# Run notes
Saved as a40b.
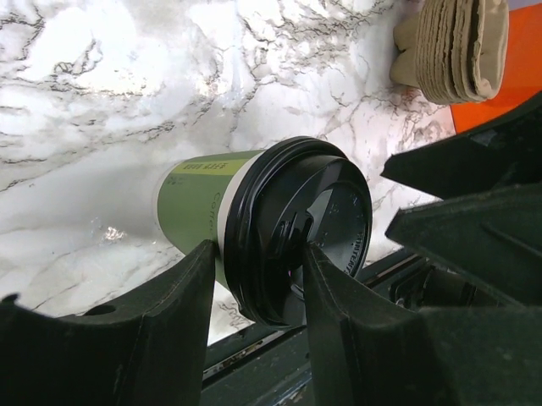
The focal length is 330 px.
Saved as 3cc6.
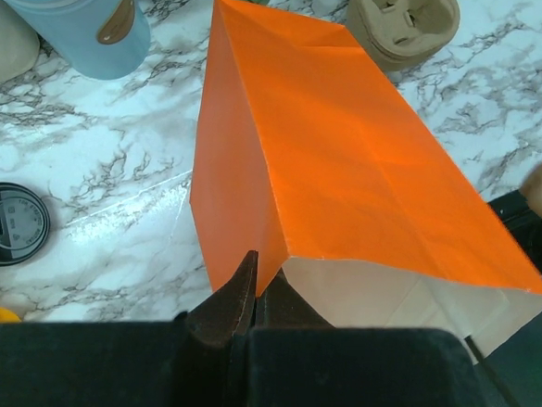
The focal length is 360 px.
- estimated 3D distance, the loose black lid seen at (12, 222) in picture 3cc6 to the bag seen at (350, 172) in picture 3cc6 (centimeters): 41
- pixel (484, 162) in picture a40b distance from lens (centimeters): 19
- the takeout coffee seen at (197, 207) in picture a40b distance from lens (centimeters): 16
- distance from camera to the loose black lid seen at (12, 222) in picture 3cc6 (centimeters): 41
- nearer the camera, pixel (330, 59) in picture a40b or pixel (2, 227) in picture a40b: pixel (2, 227) in picture a40b
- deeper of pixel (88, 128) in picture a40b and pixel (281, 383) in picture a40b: pixel (281, 383) in picture a40b
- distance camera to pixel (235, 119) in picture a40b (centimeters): 25
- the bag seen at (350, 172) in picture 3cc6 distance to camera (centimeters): 17
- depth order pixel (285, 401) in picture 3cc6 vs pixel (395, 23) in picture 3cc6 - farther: pixel (395, 23) in picture 3cc6
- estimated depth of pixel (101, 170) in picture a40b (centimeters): 19
